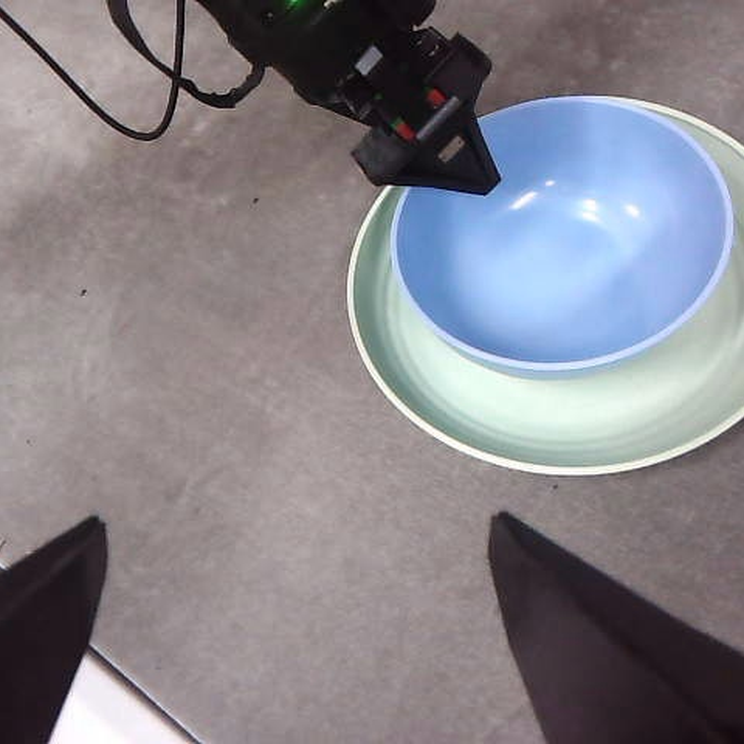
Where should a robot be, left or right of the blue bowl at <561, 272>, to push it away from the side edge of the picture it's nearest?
Right
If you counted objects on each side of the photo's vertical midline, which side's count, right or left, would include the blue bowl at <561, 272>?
Right
